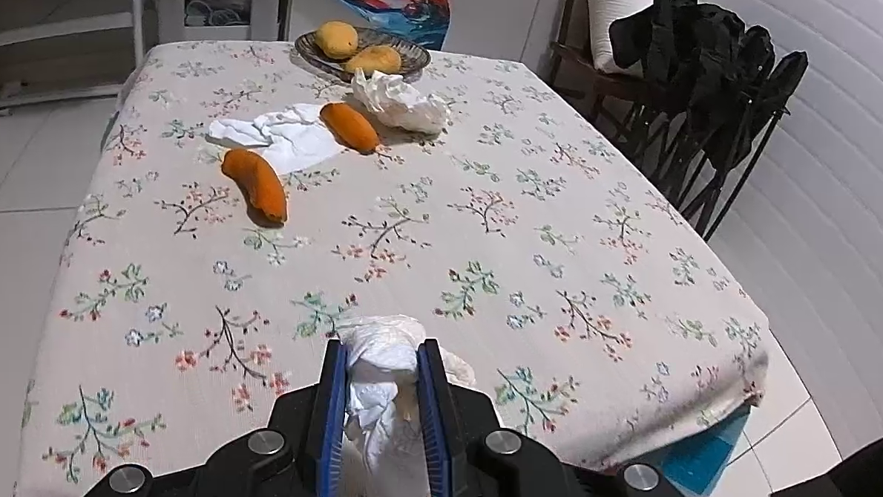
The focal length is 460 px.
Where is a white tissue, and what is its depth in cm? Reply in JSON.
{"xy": [398, 103], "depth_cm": 35.1}
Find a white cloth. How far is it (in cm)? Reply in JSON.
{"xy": [290, 140], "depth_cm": 33.6}
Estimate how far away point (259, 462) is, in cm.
7.2
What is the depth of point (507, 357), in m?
0.22
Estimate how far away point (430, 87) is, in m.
0.48
